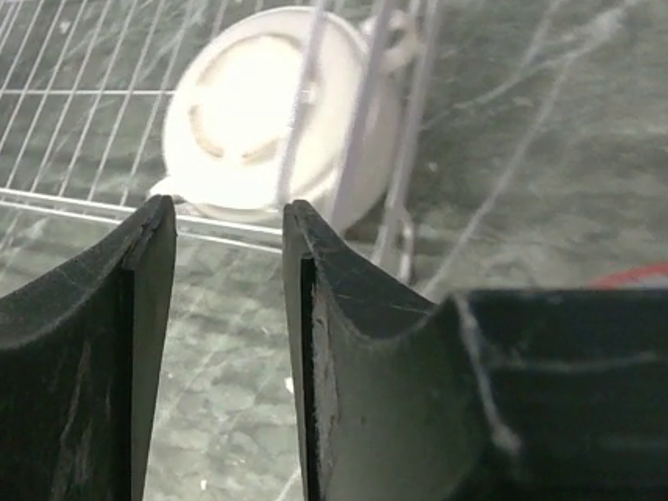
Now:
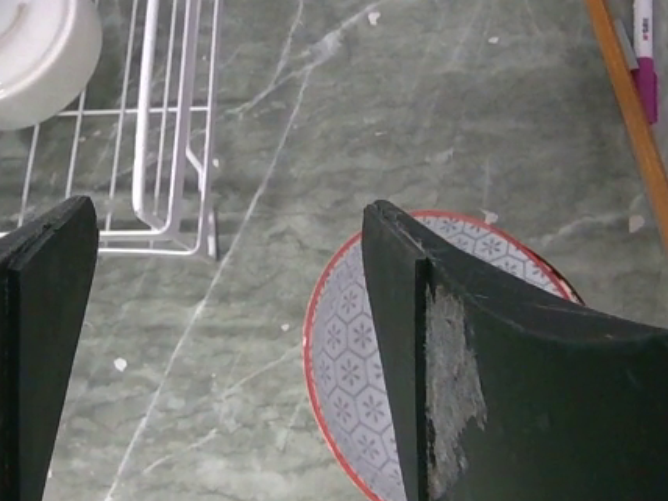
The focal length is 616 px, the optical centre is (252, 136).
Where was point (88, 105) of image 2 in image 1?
hidden
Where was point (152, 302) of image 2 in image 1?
hidden
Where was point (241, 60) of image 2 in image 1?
[479, 44]
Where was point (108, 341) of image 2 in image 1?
[282, 355]
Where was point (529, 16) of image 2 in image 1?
out of view
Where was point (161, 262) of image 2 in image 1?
hidden
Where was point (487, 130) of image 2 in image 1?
out of view
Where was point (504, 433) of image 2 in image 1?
on the gripper
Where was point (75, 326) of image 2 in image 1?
on the gripper
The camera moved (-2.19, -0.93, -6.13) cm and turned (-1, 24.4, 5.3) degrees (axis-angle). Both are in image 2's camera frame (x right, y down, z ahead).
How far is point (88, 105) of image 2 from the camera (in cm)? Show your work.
In image 1: hidden, so can't triangulate
Estimated depth ≈ 41.7 cm
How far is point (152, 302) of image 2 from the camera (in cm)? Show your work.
In image 1: hidden, so can't triangulate
Estimated depth ≈ 36.3 cm
